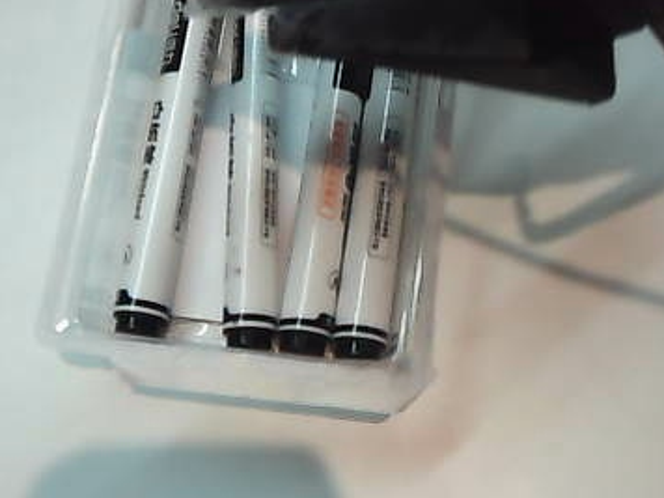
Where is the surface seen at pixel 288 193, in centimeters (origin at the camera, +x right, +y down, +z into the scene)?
(-1.3, -1.6, 25.3)

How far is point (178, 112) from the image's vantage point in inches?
10.02

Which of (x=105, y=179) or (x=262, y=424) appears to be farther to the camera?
(x=105, y=179)

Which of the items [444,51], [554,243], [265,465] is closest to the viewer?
[444,51]

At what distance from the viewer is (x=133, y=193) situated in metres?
0.25

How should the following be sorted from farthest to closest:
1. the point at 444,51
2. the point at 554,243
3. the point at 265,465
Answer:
the point at 554,243 > the point at 265,465 > the point at 444,51

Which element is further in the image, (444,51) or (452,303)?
(452,303)

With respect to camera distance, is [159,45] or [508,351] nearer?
[508,351]

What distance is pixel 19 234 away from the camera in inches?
10.18

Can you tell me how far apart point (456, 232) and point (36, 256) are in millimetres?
126

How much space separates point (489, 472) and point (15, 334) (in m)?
0.14

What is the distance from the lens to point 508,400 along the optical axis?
0.778ft

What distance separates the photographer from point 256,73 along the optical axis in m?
0.26

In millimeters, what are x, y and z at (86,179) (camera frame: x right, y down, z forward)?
(-75, -21, 262)

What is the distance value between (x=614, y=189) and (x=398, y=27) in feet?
0.33

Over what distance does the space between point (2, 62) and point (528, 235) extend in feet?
0.57

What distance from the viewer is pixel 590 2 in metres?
0.18

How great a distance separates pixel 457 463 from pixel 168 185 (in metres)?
0.11

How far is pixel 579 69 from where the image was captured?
0.18 metres

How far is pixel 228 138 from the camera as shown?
0.26 meters

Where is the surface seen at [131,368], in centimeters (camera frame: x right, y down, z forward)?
(-5.8, 3.4, 24.2)

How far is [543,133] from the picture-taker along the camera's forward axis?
26.5 centimetres

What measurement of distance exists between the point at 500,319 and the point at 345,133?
7.1 cm
